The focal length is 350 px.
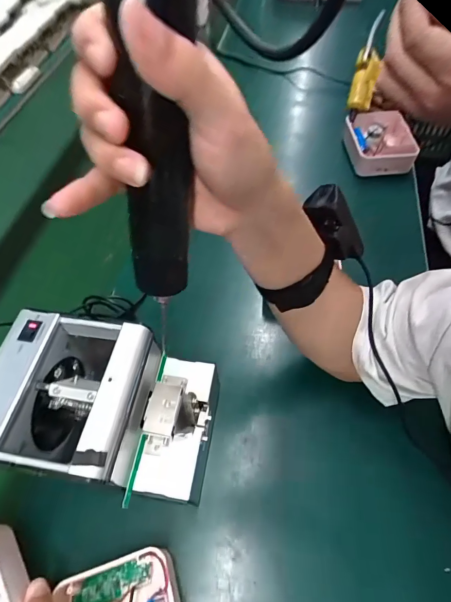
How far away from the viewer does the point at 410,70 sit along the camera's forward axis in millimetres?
291

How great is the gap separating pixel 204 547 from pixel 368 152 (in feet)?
2.065

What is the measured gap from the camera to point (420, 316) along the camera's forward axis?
0.306 m

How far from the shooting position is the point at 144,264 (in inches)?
8.34

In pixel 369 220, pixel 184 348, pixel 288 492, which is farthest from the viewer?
pixel 369 220

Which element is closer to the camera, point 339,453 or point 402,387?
point 402,387

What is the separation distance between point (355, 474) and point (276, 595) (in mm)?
140

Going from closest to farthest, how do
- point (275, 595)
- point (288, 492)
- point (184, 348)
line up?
point (275, 595)
point (288, 492)
point (184, 348)

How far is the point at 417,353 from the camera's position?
0.303 m

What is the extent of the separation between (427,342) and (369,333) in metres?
0.052

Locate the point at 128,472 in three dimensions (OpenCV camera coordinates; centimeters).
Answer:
(-8.3, 14.7, 30.2)

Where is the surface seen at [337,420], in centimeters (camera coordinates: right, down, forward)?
(13.0, 13.9, 41.1)

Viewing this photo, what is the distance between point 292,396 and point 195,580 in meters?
0.209

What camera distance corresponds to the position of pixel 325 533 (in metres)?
0.367

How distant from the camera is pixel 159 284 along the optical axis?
21.8cm

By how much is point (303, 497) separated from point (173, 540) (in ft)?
0.467

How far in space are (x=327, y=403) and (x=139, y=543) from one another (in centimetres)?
25.1

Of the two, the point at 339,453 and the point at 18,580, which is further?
the point at 339,453

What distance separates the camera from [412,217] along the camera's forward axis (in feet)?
2.023

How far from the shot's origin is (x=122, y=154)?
153mm

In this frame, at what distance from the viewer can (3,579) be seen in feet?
0.912

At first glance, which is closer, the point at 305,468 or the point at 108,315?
the point at 305,468

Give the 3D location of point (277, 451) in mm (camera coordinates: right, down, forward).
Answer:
(59, 171, 402)
